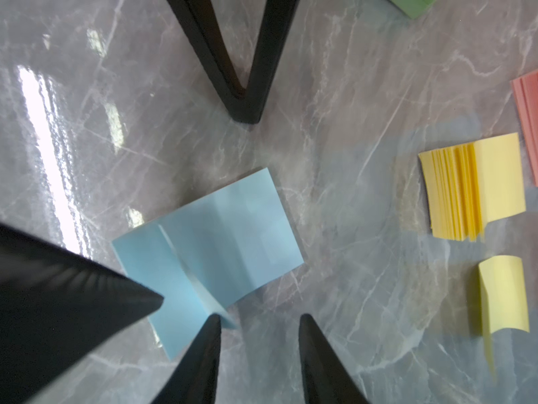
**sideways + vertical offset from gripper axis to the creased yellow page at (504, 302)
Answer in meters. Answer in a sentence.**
The in-plane displacement from the gripper axis to the creased yellow page at (504, 302) amounts to 0.175 m right and 0.049 m down.

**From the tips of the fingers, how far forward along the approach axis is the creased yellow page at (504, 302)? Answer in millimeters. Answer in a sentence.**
Measured along the approach axis, the fingertips are short of the creased yellow page at (504, 302) by 54 mm.

